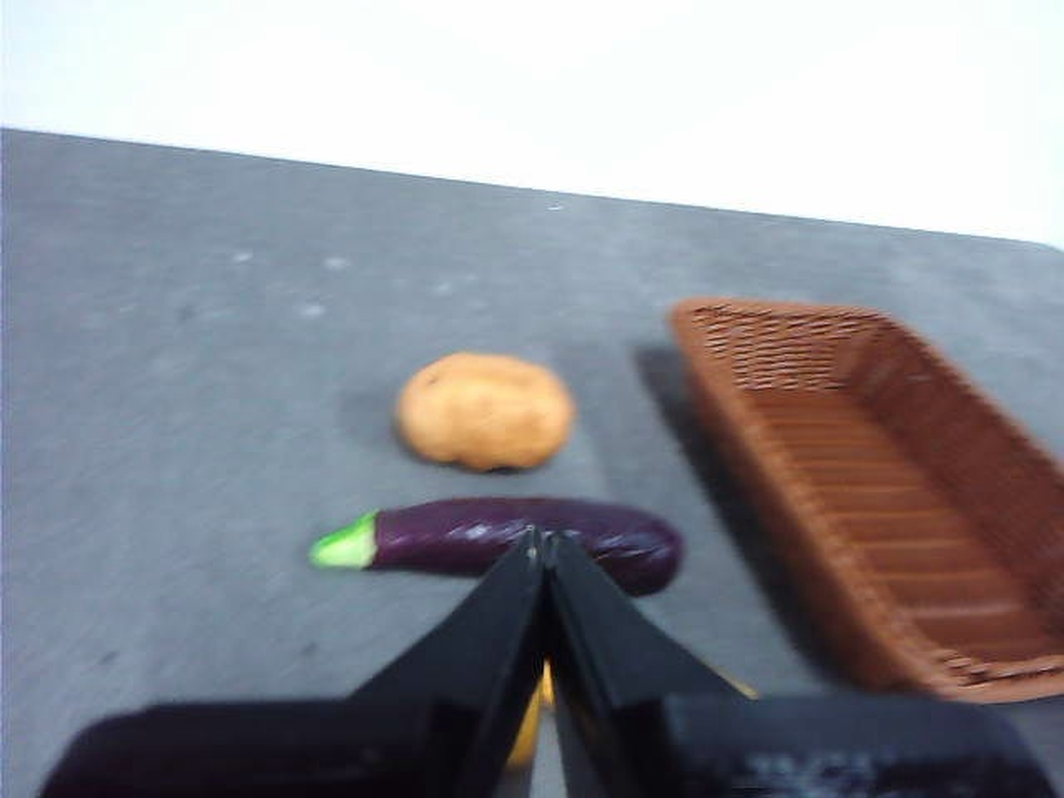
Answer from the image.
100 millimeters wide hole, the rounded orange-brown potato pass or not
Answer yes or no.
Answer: Yes
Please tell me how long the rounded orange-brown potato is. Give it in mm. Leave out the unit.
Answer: 94
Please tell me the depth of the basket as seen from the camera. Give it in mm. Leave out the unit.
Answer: 466
